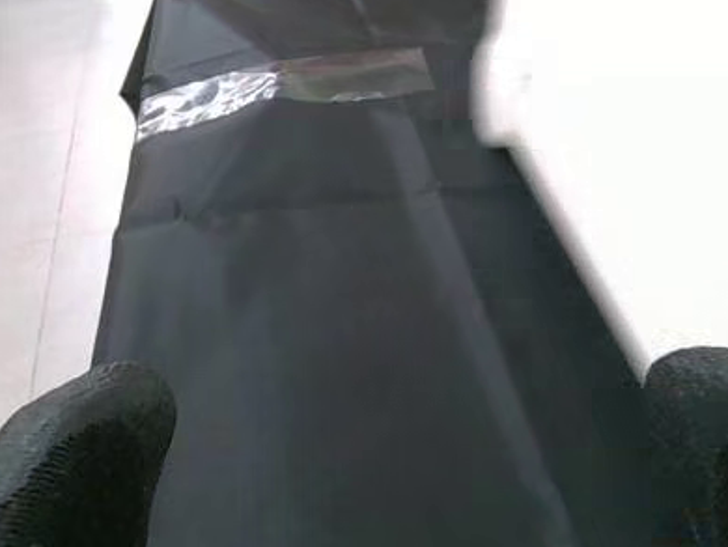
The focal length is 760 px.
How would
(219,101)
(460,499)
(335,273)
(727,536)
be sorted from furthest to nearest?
(219,101) → (335,273) → (460,499) → (727,536)

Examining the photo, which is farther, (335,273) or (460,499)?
(335,273)

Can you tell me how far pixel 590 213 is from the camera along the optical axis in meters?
0.314

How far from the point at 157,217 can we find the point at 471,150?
6.39 inches

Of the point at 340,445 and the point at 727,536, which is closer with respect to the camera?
the point at 727,536

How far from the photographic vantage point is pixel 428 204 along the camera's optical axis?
361 mm

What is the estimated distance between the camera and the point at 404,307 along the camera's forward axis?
0.305 metres

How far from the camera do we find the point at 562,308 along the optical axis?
29.7cm

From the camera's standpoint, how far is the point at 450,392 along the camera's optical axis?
0.884ft

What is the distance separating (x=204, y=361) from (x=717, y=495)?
22.6cm

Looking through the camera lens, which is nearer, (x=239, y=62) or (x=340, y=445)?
(x=340, y=445)

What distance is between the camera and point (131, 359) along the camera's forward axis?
11.37 inches

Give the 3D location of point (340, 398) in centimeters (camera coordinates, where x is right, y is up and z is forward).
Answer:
(-0.8, -4.5, 26.9)

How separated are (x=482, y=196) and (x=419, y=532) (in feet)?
0.597

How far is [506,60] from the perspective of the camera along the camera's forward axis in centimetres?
36.5

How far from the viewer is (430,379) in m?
0.275

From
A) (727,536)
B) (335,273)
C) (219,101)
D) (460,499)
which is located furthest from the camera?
(219,101)

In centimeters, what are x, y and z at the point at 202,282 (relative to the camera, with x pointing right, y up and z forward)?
(-6.9, -0.4, 32.3)

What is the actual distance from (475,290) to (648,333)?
2.69 inches

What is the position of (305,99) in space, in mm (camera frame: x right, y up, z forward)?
(-35, 102, 452)

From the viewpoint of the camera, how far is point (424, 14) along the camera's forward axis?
54.8cm

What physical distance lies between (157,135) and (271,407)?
22.4cm
